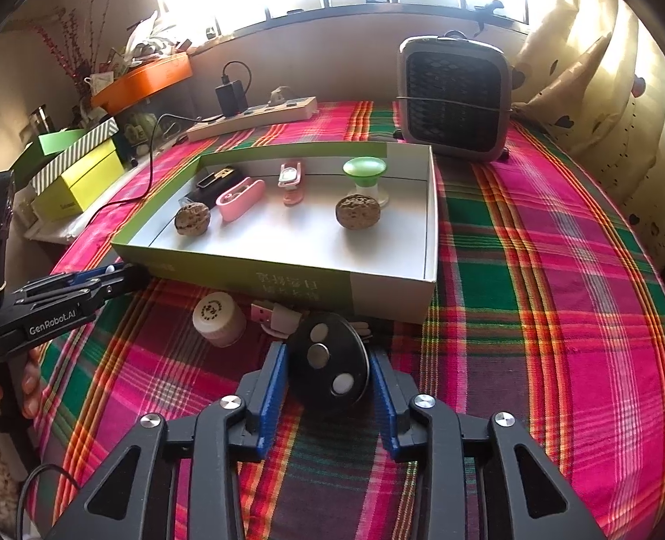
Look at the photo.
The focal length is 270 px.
Along the camera's viewing axis, the spot at pixel <237, 208> is 21.5 cm out.
A straight line from the spot at pixel <508, 190> to the spot at pixel <112, 236> would be 43.8 cm long.
The spot at pixel <273, 411> and the spot at pixel <237, 208> sit about 17.8 cm from each other.
Subtracting the depth of the spot at pixel <391, 416> from that of the spot at pixel <112, 236> gives 18.3 cm.
Between the spot at pixel <131, 159> and the spot at pixel <508, 190>, the one that lies farther from the camera is the spot at pixel <131, 159>.
Measured from the camera, the spot at pixel <273, 411> is 8.1 cm away.
The range from the camera to the spot at pixel <247, 397> is 8.0 cm.
